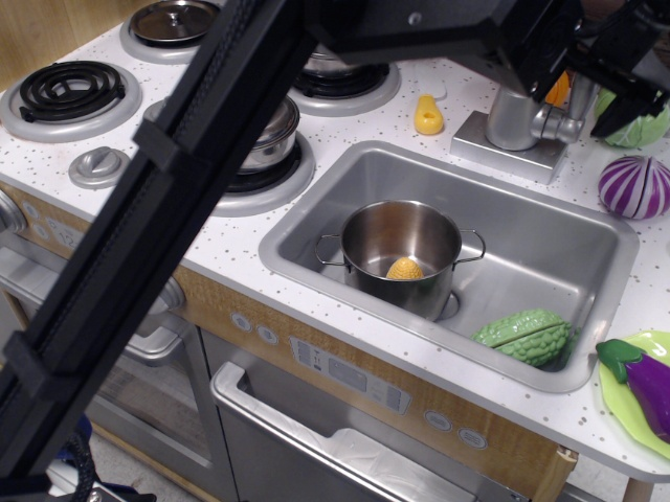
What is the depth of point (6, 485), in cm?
18.8
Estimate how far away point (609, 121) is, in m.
0.477
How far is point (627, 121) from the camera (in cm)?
46.9
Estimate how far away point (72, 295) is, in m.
0.182
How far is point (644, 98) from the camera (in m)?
0.453
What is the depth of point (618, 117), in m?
0.470
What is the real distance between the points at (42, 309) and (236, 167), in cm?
7.1
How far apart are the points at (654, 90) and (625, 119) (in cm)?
2.7
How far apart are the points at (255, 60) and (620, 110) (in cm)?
37.7
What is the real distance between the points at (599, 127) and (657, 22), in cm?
10.7
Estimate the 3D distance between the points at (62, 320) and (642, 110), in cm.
42.1
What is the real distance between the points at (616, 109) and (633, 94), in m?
0.020
